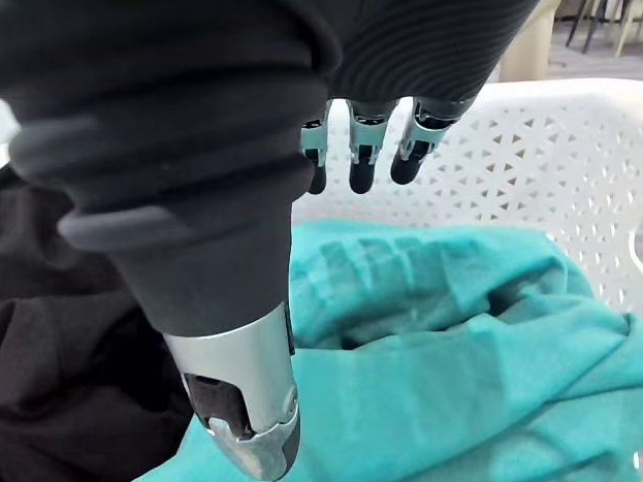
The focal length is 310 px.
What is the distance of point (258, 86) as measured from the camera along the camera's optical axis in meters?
0.043

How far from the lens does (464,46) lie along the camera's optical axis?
67 mm

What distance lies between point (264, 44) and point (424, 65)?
43 millimetres

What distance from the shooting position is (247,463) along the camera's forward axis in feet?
0.234

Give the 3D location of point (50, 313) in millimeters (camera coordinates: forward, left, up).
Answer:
(129, 118, -31)

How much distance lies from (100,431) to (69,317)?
0.165ft

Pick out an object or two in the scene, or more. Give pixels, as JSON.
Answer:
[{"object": "teal garment", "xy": [453, 348]}]

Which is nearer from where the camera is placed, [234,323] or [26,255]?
[234,323]

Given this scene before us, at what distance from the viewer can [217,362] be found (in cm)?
5.9

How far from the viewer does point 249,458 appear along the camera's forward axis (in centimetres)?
7.0

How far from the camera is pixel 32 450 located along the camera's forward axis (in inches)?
4.35

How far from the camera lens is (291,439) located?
0.242ft

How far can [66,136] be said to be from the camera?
0.133 ft

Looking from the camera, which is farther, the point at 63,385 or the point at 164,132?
the point at 63,385

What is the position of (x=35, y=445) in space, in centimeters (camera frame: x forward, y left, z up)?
(11.1, 11.1, -8.0)

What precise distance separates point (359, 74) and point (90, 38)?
53 mm

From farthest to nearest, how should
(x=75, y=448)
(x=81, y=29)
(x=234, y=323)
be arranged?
1. (x=75, y=448)
2. (x=234, y=323)
3. (x=81, y=29)

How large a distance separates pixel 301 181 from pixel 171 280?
0.028 meters
